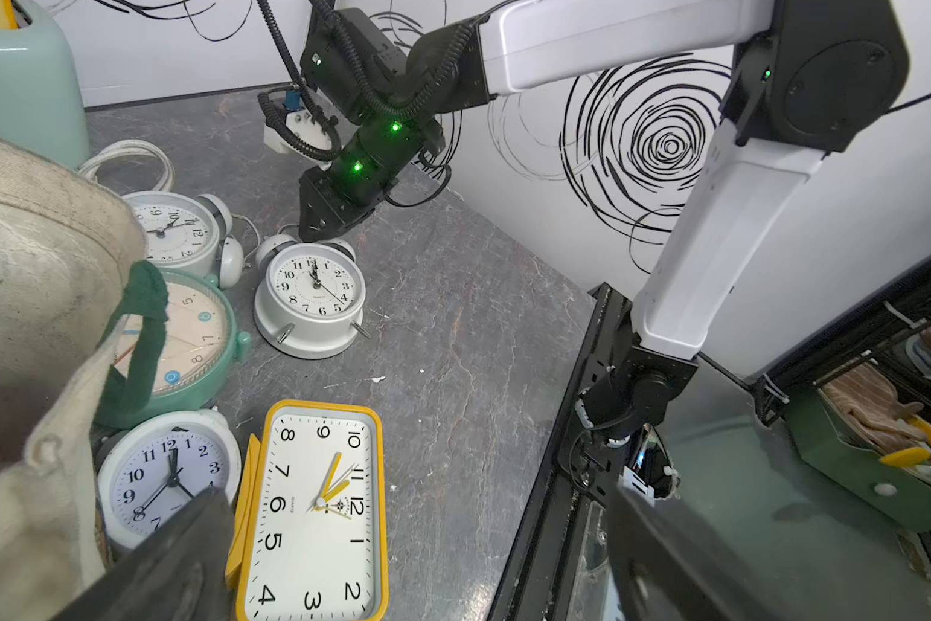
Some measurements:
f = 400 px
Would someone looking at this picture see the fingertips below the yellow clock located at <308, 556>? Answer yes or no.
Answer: no
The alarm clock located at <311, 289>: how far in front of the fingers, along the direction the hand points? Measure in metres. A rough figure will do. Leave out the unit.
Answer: 0.31
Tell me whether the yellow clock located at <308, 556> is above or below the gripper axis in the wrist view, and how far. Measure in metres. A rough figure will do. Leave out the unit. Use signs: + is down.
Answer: +0.20
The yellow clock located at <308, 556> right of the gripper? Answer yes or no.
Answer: no
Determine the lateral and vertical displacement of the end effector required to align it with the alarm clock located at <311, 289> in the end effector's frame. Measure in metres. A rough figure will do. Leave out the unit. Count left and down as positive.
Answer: (+0.11, +0.12)
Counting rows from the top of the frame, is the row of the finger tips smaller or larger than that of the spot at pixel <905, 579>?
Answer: smaller
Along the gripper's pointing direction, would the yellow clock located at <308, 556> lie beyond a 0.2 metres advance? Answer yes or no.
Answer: no
